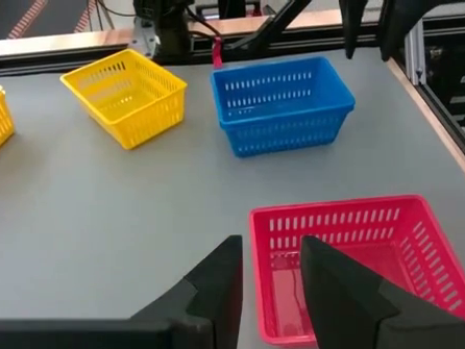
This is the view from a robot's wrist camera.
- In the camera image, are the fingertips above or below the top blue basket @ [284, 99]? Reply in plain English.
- The fingertips appear below the top blue basket @ [284, 99] in the camera image.
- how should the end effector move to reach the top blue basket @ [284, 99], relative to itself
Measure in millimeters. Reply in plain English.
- 47 mm right, 16 mm up and 384 mm forward to reach the top blue basket @ [284, 99].
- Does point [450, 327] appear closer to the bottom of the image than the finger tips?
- Yes.
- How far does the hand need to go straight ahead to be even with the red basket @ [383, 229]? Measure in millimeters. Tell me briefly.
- 182 mm in the pointing direction.
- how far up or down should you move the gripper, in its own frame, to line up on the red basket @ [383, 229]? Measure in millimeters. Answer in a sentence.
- The up/down offset of the red basket @ [383, 229] from the tool axis, in the gripper frame, is 83 mm down.
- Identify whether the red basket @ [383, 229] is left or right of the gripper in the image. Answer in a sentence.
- Pretty sure it's right.
